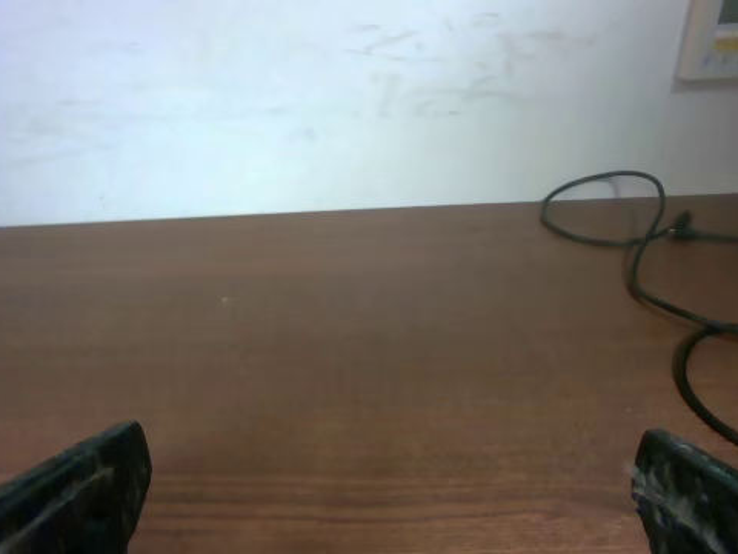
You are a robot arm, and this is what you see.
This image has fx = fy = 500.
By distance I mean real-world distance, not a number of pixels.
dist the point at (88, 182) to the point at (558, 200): 22.8in
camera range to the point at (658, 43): 20.3in
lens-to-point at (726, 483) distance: 2.7in
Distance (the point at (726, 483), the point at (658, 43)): 23.2in
